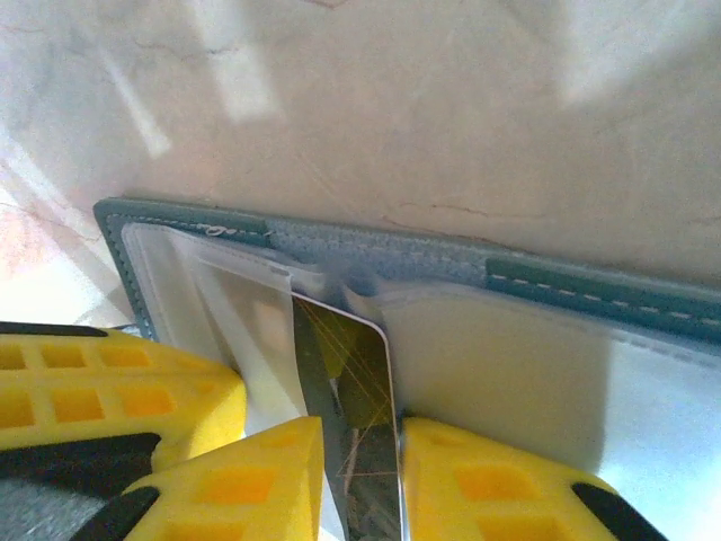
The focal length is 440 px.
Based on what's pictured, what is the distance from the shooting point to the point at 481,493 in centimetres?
6.9

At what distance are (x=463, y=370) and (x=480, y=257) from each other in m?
0.02

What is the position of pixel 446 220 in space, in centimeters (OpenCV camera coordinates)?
(1.4, -0.8, 6.6)

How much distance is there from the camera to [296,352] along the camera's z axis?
9.2 cm

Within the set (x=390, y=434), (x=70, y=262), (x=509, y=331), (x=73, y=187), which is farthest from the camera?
(x=70, y=262)

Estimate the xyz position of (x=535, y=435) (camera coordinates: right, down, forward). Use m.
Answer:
(0.029, 0.027, 0.072)

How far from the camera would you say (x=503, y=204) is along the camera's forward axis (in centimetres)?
6.1

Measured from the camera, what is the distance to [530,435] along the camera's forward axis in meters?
0.07

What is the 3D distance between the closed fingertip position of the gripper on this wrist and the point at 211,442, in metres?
0.03

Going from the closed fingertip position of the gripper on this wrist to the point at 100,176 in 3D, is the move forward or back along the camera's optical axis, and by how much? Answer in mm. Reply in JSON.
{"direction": "forward", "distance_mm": 19}

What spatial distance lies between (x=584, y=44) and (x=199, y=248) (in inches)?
3.05

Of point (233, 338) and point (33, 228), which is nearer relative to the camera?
point (233, 338)

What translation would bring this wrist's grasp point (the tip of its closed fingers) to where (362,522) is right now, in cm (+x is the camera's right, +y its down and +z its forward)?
(0.0, 2.6, 1.4)

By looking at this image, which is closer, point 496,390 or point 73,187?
point 496,390

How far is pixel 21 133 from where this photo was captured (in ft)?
0.40

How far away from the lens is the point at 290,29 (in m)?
0.06

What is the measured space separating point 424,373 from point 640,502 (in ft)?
0.12

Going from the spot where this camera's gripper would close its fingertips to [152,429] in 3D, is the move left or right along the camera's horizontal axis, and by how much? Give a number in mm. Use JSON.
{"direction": "left", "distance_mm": 39}

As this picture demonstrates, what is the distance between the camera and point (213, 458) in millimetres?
72

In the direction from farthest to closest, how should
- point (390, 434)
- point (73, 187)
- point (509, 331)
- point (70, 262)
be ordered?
1. point (70, 262)
2. point (73, 187)
3. point (390, 434)
4. point (509, 331)

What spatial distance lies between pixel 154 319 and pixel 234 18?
0.08 metres

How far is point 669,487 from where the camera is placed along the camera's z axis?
0.06 meters

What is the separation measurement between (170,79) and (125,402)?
6.3 centimetres

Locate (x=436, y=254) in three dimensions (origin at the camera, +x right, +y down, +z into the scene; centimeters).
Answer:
(1.2, -0.3, 6.8)

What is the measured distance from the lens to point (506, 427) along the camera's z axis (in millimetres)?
74

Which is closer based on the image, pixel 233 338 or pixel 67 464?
pixel 67 464

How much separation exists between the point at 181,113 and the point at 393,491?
8.9 centimetres
